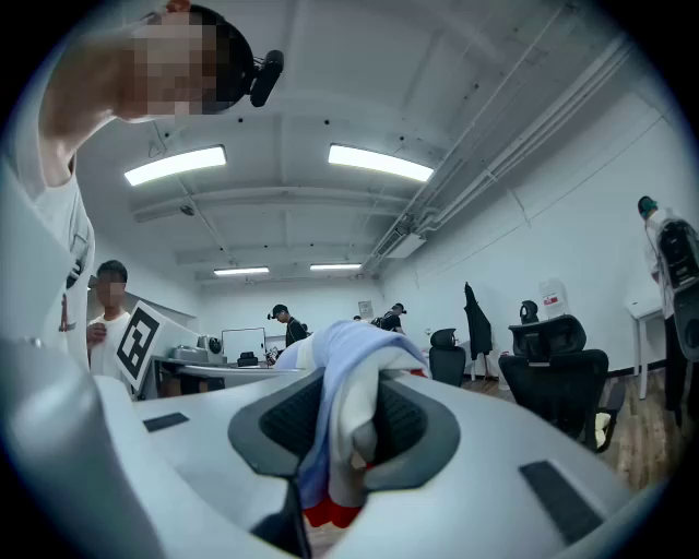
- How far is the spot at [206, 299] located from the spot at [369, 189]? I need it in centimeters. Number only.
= 473.8
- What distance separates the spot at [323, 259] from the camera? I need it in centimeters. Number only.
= 385.3
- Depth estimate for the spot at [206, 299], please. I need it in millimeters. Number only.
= 3563
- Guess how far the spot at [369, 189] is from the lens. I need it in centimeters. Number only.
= 253.0
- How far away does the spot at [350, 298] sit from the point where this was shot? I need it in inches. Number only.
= 187.3
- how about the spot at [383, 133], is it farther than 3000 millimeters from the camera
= no
